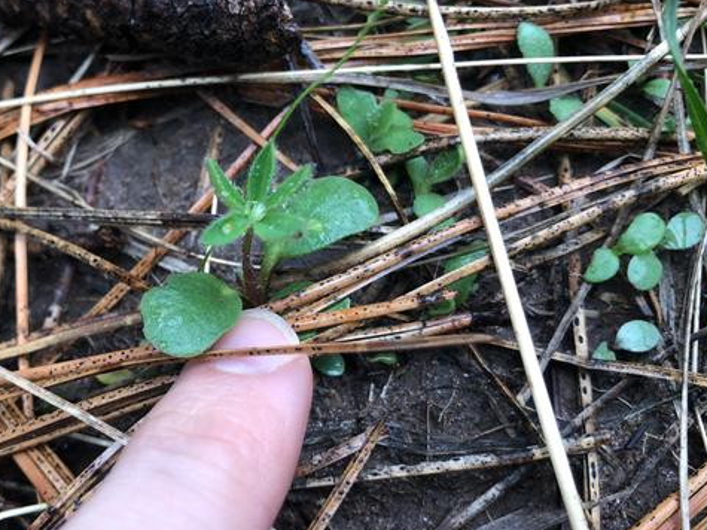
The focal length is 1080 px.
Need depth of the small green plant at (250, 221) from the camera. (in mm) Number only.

127

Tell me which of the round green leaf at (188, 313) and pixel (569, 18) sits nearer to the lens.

round green leaf at (188, 313)

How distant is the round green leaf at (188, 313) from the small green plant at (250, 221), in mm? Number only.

14

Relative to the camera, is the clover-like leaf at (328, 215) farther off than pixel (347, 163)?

no

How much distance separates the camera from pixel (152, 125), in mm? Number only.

168

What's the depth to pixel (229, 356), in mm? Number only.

131

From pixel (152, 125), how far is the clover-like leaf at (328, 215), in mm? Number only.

45

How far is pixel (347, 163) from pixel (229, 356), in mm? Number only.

39

